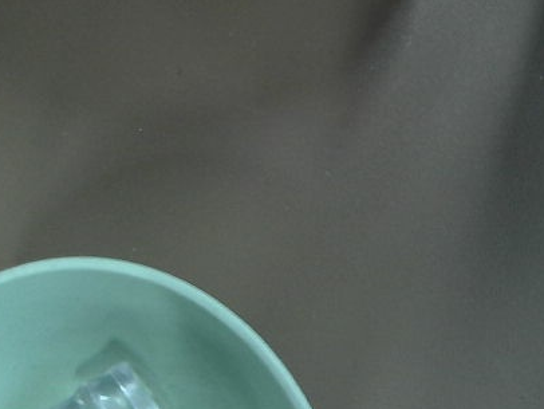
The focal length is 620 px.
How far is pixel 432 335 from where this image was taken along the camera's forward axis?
0.221 metres

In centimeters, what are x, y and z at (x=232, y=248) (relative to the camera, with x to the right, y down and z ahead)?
(-1.4, 1.6, 22.8)

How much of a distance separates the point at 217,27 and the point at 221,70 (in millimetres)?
16

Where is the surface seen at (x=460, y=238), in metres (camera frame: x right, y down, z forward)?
(0.067, 0.012, 0.221)

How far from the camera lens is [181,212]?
0.230 m

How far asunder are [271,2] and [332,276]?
10.4 cm

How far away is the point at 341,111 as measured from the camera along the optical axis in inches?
8.87

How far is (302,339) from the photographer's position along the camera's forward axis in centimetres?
22.5

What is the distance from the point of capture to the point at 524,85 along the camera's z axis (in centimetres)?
22.0

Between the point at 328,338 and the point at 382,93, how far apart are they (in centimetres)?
9.1

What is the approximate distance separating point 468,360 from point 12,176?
180mm

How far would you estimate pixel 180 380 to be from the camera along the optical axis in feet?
0.667

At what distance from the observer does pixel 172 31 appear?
0.232m

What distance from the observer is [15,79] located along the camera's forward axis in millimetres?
237

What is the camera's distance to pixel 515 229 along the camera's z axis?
219 mm

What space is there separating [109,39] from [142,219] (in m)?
0.069

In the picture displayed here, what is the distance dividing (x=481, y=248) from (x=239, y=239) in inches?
3.42

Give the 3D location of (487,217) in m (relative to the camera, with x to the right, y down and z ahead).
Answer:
(0.077, 0.005, 0.220)
